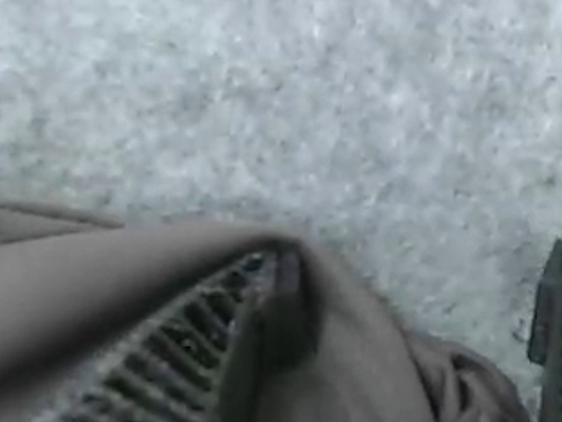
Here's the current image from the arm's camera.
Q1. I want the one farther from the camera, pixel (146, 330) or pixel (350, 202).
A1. pixel (350, 202)

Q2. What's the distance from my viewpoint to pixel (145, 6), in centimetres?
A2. 14.2

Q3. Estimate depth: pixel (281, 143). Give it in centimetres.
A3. 14.4

